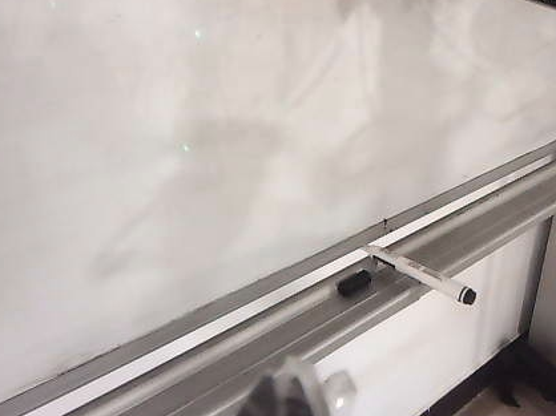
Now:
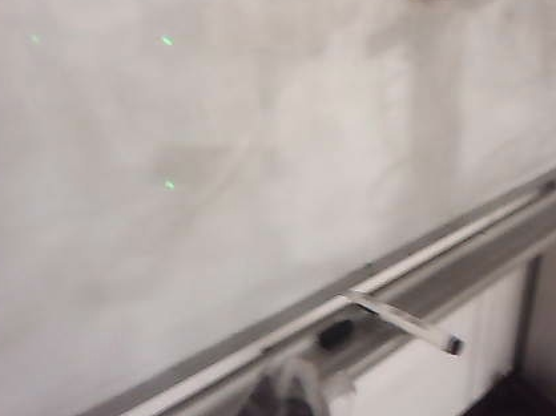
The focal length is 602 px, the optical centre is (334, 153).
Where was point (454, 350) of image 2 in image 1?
[467, 299]
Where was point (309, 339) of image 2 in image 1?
[329, 287]
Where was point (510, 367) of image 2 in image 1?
[516, 334]
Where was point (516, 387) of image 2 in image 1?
[522, 354]
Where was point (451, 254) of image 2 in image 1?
[465, 214]
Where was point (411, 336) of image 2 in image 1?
[427, 287]
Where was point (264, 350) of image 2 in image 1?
[287, 298]
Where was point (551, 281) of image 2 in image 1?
out of view
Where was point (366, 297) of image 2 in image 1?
[383, 250]
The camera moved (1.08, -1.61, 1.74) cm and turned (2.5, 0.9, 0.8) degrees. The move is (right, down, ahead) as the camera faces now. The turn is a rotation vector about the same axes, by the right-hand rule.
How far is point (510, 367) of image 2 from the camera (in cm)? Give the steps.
In image 1: (516, 334)
Lens distortion: small
With the camera's turn undone = (516, 334) rotated by (-2.5, -0.9, -0.8) degrees = (511, 360)
Disparity in y = 360 - 367 = -7 px, too small to triangulate
Depth by eye ≈ 182.0 cm
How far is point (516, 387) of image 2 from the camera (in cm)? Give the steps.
In image 1: (522, 354)
Lens distortion: small
With the camera's turn undone = (522, 354) rotated by (-2.5, -0.9, -0.8) degrees = (518, 380)
Disparity in y = 380 - 387 = -7 px, too small to triangulate
Depth by eye ≈ 181.8 cm
